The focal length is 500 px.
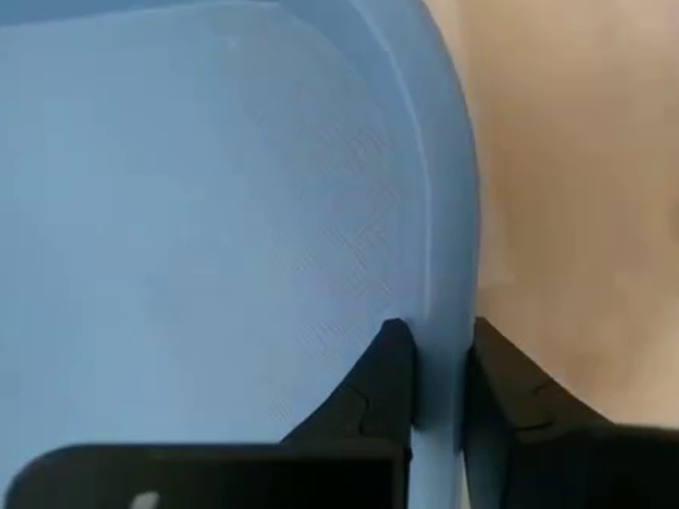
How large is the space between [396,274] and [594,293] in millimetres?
56

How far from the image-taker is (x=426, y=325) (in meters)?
0.10

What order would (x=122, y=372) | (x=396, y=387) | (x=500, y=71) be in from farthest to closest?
(x=122, y=372), (x=500, y=71), (x=396, y=387)

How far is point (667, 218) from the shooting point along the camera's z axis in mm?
122

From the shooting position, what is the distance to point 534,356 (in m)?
0.14

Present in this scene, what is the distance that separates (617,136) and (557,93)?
1.8cm

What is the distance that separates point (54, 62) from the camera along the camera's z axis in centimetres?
14.9

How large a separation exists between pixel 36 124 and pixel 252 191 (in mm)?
71

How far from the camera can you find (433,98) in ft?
0.34

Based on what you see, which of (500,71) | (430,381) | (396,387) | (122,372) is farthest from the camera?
(122,372)

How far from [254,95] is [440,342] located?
0.08m

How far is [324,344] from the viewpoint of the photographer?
132 millimetres

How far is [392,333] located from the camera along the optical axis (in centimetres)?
9.6

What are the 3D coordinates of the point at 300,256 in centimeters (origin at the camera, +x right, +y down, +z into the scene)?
(-1.0, 0.0, 13.3)

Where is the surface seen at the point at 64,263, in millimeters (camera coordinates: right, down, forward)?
(-81, 3, 153)

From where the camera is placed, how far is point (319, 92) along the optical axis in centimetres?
13.0

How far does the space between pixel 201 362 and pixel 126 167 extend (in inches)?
2.32

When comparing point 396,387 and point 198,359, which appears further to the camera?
point 198,359

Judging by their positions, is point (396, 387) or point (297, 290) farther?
point (297, 290)

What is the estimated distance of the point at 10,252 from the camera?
0.517 ft

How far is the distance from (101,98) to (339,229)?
0.08 metres

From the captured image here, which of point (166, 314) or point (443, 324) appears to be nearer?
point (443, 324)

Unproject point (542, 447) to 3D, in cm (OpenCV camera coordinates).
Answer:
(2.3, 2.2, 5.6)
